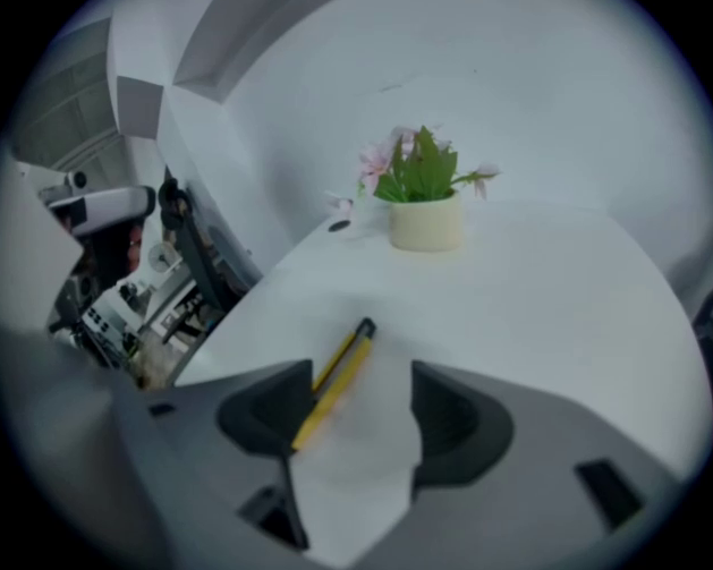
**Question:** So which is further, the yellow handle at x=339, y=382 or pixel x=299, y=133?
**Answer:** Pixel x=299, y=133

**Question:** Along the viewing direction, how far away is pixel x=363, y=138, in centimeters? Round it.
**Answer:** 34 cm

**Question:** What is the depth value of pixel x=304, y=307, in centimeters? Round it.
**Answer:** 25 cm

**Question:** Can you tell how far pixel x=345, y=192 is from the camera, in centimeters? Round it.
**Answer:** 48 cm

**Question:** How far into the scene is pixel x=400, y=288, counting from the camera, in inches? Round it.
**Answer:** 9 in

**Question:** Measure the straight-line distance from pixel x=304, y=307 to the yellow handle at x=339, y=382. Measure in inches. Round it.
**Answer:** 6 in

